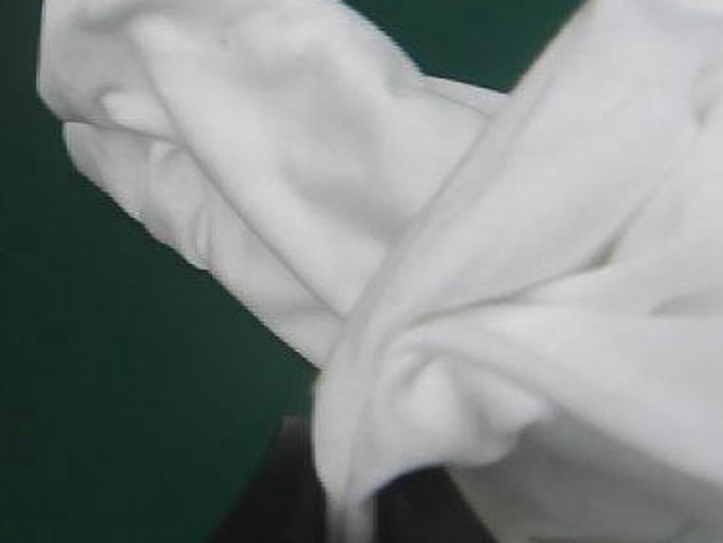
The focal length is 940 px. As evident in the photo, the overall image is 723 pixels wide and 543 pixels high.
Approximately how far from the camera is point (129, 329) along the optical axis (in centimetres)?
38.3

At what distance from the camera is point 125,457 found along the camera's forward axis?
1.228 ft

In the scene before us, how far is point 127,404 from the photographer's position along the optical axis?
0.378 metres

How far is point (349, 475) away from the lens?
0.349 ft

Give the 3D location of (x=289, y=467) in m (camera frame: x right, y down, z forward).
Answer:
(-0.008, 0.021, 0.104)

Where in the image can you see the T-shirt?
(632, 343)

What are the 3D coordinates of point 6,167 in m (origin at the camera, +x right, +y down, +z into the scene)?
(-0.169, -0.050, 0.447)

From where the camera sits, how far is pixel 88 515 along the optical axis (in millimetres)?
381

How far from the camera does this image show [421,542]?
0.089 metres

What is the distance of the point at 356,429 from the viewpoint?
0.358 ft

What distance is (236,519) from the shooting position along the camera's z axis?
0.305 feet
